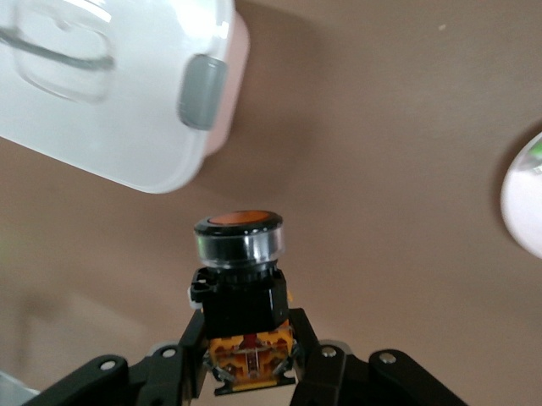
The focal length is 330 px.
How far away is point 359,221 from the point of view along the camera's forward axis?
1.490 ft

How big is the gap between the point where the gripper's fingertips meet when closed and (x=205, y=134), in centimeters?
21.1

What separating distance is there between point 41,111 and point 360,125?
37.3 cm

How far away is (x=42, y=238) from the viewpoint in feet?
2.004

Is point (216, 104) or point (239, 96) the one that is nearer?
point (216, 104)

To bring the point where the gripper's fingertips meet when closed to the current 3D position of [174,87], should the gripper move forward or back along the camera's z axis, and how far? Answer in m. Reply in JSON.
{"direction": "forward", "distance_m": 0.144}

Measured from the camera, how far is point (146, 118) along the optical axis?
32.4cm

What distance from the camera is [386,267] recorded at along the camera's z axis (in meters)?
0.461

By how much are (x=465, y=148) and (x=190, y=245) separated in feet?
1.365

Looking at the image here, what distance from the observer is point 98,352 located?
0.656 m

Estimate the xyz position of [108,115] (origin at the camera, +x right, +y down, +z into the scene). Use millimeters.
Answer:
(-169, -92, 335)

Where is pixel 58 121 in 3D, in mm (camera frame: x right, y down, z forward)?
(-234, -91, 354)

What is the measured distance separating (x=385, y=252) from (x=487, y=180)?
155mm

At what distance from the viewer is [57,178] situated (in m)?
0.565

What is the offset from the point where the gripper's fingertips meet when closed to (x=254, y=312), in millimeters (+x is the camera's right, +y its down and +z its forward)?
(4, -21, -46)

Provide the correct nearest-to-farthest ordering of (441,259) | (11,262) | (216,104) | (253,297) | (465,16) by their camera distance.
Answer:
(253,297)
(216,104)
(465,16)
(441,259)
(11,262)

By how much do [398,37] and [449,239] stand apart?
0.263 metres

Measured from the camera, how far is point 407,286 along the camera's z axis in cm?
46.1

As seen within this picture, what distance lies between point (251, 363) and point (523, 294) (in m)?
0.457

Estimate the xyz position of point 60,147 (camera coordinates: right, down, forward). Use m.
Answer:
(-0.238, -0.064, 0.363)

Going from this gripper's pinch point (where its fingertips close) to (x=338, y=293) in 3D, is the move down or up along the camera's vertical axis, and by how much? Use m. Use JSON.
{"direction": "down", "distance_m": 0.073}

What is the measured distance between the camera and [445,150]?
0.404m

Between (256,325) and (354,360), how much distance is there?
3.7 centimetres

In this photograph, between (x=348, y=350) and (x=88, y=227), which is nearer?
(x=348, y=350)

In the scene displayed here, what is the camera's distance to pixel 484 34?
36.4 cm

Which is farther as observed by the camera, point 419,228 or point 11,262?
point 11,262

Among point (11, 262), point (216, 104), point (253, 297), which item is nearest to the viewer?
point (253, 297)
